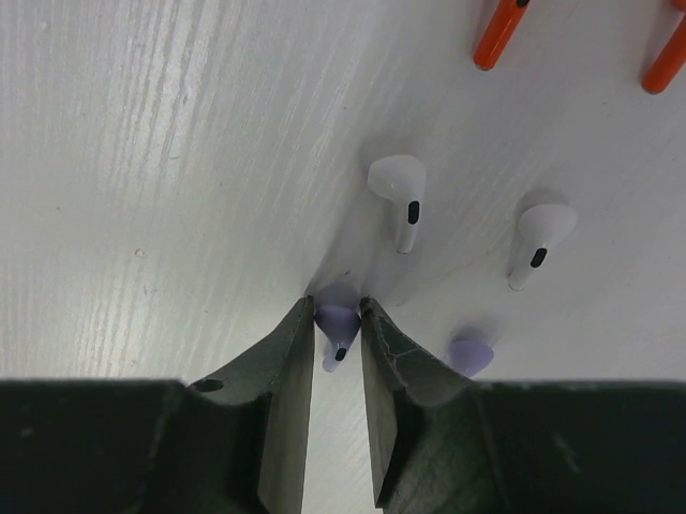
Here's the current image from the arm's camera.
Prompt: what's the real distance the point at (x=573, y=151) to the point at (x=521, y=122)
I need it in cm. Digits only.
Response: 1.9

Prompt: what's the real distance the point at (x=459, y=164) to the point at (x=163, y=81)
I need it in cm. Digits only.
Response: 8.6

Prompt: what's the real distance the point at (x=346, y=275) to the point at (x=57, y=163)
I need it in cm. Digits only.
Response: 9.5

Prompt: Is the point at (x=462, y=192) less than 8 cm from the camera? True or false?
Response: false

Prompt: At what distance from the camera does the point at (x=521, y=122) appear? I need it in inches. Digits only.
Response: 4.6

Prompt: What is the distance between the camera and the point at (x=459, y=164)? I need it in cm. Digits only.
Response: 12.4

